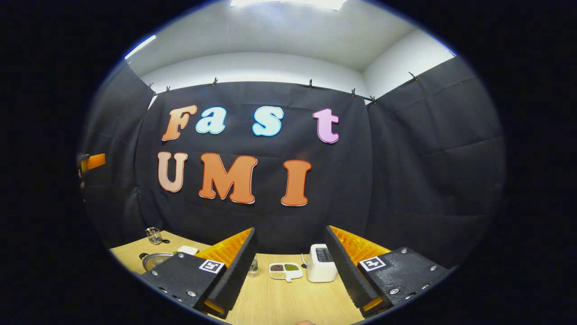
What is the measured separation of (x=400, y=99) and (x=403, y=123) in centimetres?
20.5

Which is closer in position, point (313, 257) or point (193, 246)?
point (313, 257)

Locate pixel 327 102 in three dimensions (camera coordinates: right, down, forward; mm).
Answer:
(277, -510, 910)

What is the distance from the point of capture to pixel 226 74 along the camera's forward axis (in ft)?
3.729

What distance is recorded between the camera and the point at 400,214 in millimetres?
563

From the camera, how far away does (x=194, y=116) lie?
790 mm

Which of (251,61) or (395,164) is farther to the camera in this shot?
(251,61)

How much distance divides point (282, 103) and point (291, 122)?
0.170m

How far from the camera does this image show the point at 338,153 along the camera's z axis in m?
0.875

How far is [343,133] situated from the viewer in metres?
0.889

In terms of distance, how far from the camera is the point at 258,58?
1277 millimetres

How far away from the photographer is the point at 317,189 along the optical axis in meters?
0.845

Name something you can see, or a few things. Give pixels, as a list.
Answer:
- glass cup (153, 234)
- pot (155, 260)
- table (288, 302)

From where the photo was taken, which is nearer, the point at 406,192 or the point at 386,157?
the point at 406,192

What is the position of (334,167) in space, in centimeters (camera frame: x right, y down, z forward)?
(28.6, 1.0, 86.4)

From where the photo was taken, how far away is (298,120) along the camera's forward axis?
87.0cm

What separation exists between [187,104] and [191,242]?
111.5 centimetres

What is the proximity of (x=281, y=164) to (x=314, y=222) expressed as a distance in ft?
1.497
